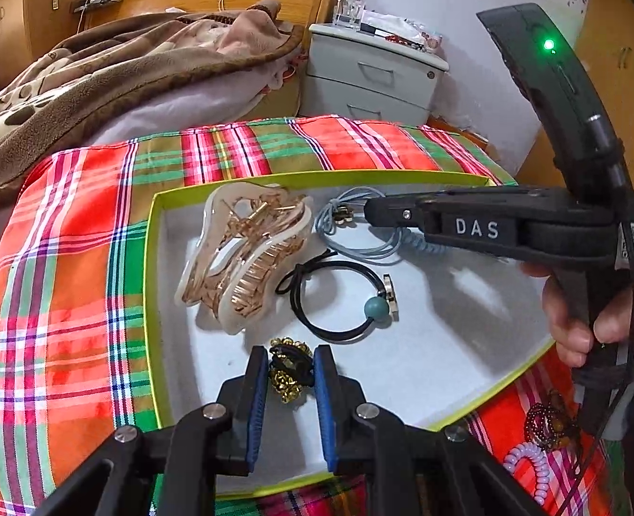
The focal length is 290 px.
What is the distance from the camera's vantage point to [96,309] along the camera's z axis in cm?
12.2

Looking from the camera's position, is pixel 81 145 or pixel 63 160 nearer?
pixel 63 160

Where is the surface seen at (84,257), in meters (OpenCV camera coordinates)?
(-0.142, -0.003, 0.138)

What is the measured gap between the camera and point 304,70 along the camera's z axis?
760 mm

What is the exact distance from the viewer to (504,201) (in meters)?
0.09

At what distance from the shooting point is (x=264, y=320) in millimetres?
140

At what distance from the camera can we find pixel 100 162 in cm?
19.4

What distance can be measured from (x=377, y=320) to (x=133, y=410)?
0.13 m

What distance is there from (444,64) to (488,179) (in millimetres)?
655

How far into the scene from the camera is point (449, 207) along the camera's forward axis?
10.7 cm

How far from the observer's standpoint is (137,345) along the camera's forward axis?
0.12 metres

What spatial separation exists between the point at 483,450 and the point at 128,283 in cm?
17.4

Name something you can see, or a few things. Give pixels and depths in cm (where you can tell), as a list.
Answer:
- gold-beaded tie [289,373]
- tray [389,380]: 13.2 cm

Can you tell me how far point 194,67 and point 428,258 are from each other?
0.51 metres

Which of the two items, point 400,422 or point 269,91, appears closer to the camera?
point 400,422

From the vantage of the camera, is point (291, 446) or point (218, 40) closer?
point (291, 446)

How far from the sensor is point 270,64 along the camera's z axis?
0.59m

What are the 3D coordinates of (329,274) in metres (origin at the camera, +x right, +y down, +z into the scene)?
(0.007, 0.010, 0.166)
